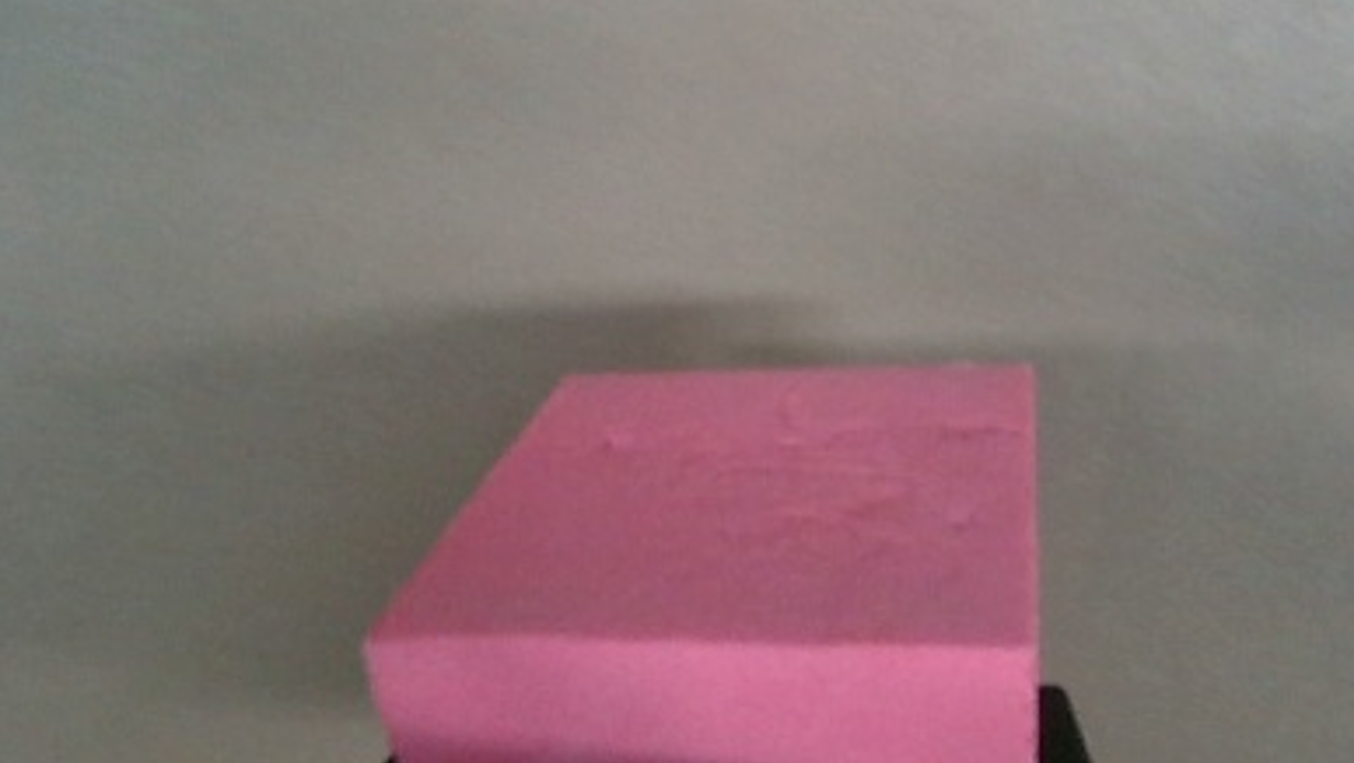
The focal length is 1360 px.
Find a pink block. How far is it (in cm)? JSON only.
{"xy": [708, 666], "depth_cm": 11.3}
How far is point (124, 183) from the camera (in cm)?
21.1
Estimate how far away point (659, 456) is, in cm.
14.7
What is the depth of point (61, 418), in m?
0.22
